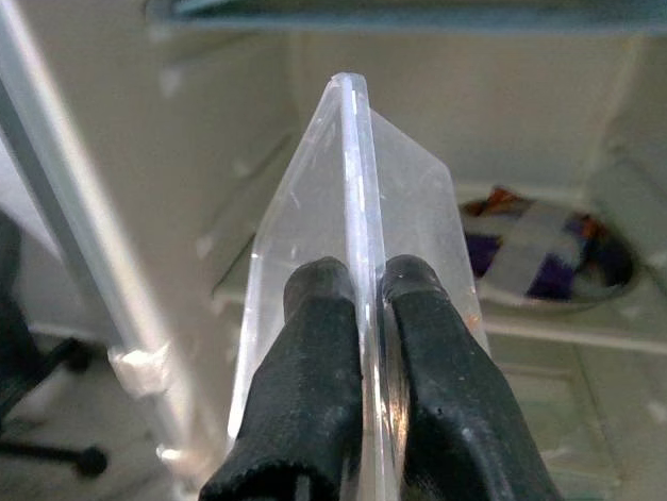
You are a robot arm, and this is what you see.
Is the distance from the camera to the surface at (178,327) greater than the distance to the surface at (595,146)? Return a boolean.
false
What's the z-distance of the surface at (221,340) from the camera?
approximately 38.4 cm
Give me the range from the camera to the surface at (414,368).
approximately 6.1 cm
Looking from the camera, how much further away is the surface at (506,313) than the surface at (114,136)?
approximately 8.3 cm
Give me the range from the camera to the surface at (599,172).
approximately 47.2 cm
